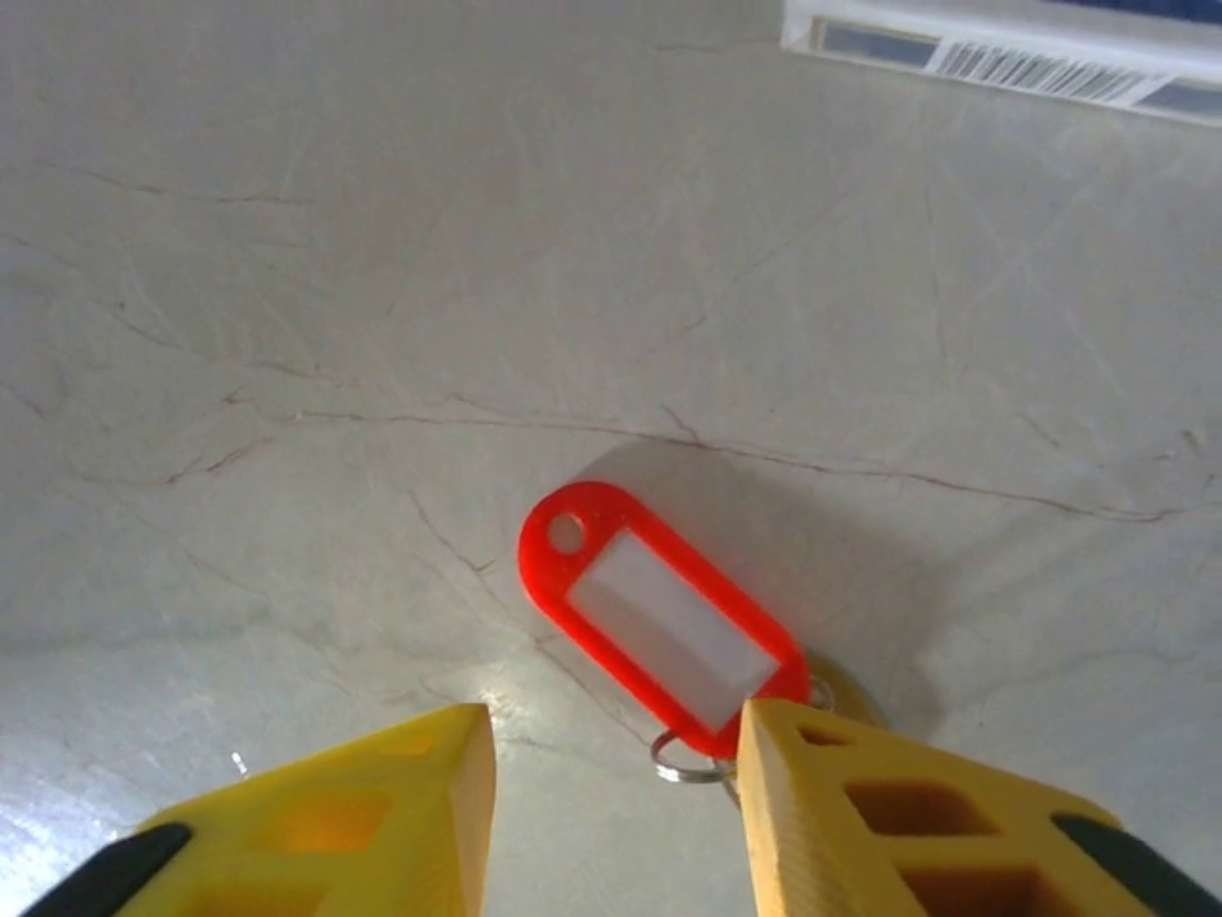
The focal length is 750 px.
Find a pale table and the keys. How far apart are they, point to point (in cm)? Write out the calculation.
Pale table: pixel (285, 285), depth ≈ 11.7 cm
Keys: pixel (659, 631), depth ≈ 11.2 cm
Offset across the image ≈ 7.9 cm
Depth offset = 11.7 − 11.2 = 0.5 cm
Total distance = √(offset across the image² + depth offset²) = √(7.9² + 0.5²) = 7.9 cm
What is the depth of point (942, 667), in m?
0.104
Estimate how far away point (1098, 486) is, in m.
0.097
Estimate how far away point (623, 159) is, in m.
0.104
